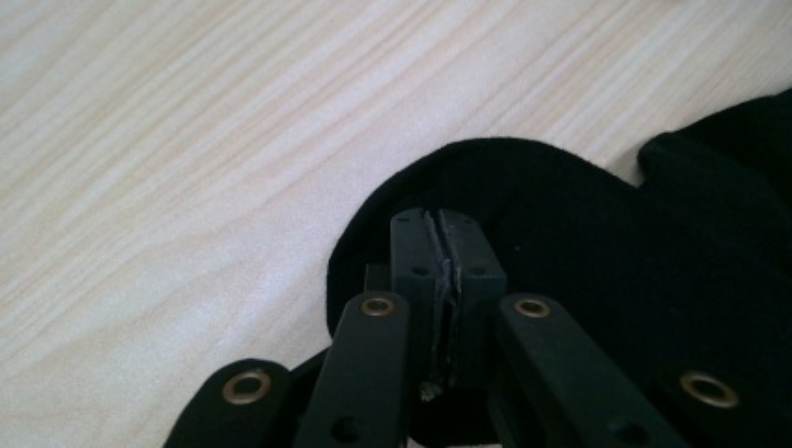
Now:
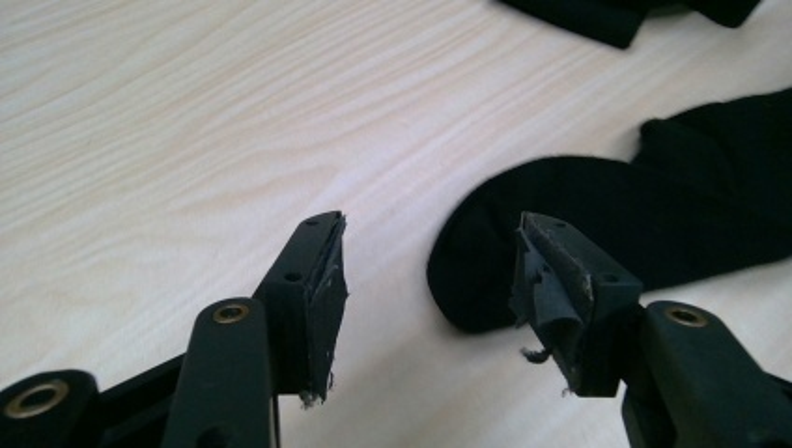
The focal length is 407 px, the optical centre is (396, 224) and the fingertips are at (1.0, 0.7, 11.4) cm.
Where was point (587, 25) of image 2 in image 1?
out of view
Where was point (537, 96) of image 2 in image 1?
[550, 89]
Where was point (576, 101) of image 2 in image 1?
[610, 94]
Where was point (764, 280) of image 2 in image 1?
out of view
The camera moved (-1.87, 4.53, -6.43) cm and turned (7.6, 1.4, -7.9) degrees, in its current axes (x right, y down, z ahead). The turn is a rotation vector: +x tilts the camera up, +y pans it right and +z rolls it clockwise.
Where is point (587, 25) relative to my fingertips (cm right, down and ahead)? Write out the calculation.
Match in image 1: out of view, so can't triangulate
Depth ≈ 21.4 cm
Right of the camera ≈ 10.2 cm
Down from the camera ≈ -10.6 cm
Offset = (right, down, depth) - fingertips = (10.2, -10.6, 21.4) - (1.0, 0.7, 11.4) = (9.2, -11.3, 10.0) cm
Between the fingers? no
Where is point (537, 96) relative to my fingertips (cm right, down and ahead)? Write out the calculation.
Match in image 1: (550, 89)
Lens distortion: small
With the camera's turn undone = (550, 89) rotated by (-7.6, -1.4, 7.9) degrees = (547, 168)
Shift in y = 168 - 96 = 72 px
Pixels from centre = 168 - 224 = -56 px
Depth = (focal length · move down - pixels from centre · move ahead) / shift = (407 · 4.53 - (-56) · (-6.43)) / 72 = (1843.71 - 360.08) / 72 = 1483.63 / 72 = 20.6 cm
Right of the camera = (x - centre x) · depth / focal length = (537 - 396) · 20.6 / 407 = 7.1 cm
Down from the camera = (y - centre y) · depth / focal length = (96 - 224) · 20.6 / 407 = -6.5 cm
Offset = (right, down, depth) - fingertips = (7.1, -6.5, 20.6) - (1.0, 0.7, 11.4) = (6.1, -7.2, 9.2) cm
Between the fingers? no
